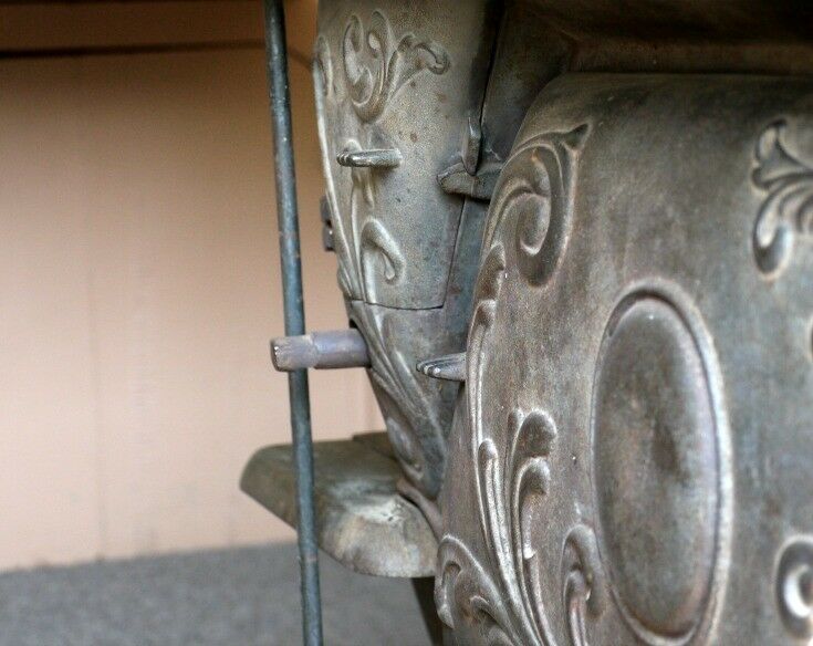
the circular medallion near <655, 467> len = 12.7 centimetres
farthest of the circular medallion near <655, 467> and the metal base plate near <348, 504> = the metal base plate
